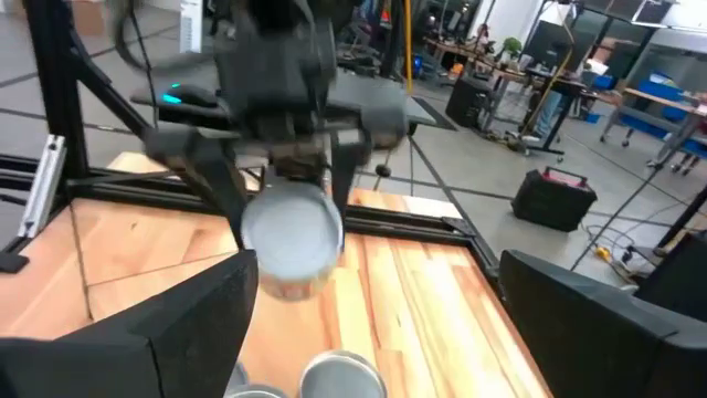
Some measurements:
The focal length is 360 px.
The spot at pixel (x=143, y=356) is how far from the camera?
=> I'd estimate 5.5 centimeters.
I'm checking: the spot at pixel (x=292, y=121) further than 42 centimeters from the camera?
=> Nope.
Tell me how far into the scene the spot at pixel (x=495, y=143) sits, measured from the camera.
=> Looks like 449.3 centimeters.
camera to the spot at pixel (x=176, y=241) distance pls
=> Estimated at 55.6 centimeters.
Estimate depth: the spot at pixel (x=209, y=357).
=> 7.5 centimeters or so.
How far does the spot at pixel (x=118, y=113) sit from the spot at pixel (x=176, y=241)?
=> Around 21.0 centimeters.
